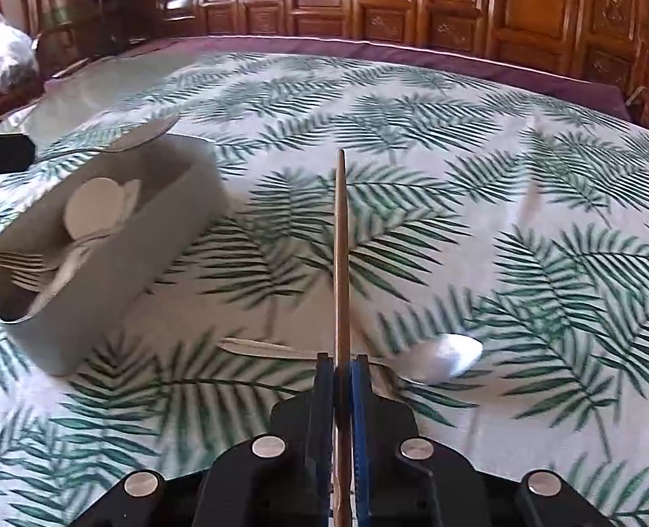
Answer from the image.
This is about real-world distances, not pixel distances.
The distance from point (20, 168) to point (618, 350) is 35.6cm.
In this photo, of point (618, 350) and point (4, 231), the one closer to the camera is point (618, 350).
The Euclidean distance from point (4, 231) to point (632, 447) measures 44.2cm.
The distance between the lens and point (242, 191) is 34.3cm.
